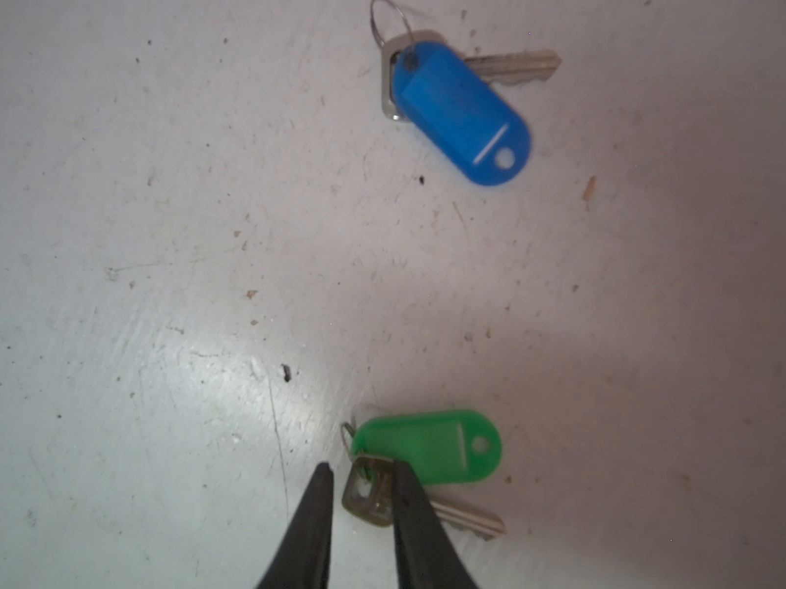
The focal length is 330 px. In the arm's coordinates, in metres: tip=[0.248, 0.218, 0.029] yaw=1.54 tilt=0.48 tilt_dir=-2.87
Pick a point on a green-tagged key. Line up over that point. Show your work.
Green-tagged key: pixel (432, 448)
Going straight down, the gripper lands at: (359, 461)
Error right in the picture ≈ 0.024 m
Error up in the picture ≈ 0.005 m
Picture right, in the arm's axes = (cos(yaw), sin(yaw)) = (cos(1.54), sin(1.54)) = (0.031, 1.000)
Picture up, in the arm's axes = (-sin(yaw), cos(yaw)) = (-1.000, 0.031)
Move = error right × picture right + error up × picture up = 0.024 × (0.031, 1.000) + 0.005 × (-1.000, 0.031) = (-0.004, 0.024) m
Goal = tip + move = (0.248, 0.218) + (-0.004, 0.024) = (0.244, 0.242) m
Length of the move = √((-0.004)² + 0.024²) = 0.024 m
Lined up to begin with (within 0.02 m)? 0.024 ≥ 0.02, so no
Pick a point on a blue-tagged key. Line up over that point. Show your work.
Blue-tagged key: pixel (460, 113)
Going straight down, the gripper lands at: (359, 461)
Error right in the picture ≈ 0.031 m
Error up in the picture ≈ 0.101 m
Picture right, in the arm's axes = (cos(yaw), sin(yaw)) = (cos(1.54), sin(1.54)) = (0.031, 1.000)
Picture up, in the arm's axes = (-sin(yaw), cos(yaw)) = (-1.000, 0.031)
Move = error right × picture right + error up × picture up = 0.031 × (0.031, 1.000) + 0.101 × (-1.000, 0.031) = (-0.100, 0.034) m
Goal = tip + move = (0.248, 0.218) + (-0.100, 0.034) = (0.148, 0.252) m
Length of the move = √((-0.100)² + 0.034²) = 0.106 m
Lined up to begin with (within 0.02 m)? 0.106 ≥ 0.02, so no
